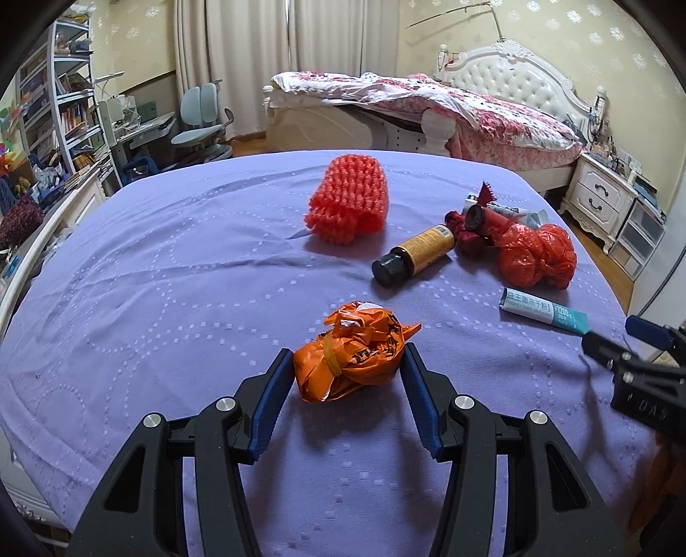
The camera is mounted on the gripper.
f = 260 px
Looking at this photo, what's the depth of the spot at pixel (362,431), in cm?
11.4 cm or so.
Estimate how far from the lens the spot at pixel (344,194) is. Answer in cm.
It's about 18.3 cm away.
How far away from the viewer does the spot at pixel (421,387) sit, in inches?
Approximately 3.3 in.
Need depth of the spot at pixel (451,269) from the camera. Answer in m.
Around 0.188 m.
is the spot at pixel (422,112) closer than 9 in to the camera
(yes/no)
no
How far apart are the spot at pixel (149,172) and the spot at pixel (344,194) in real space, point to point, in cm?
About 191.1 cm.
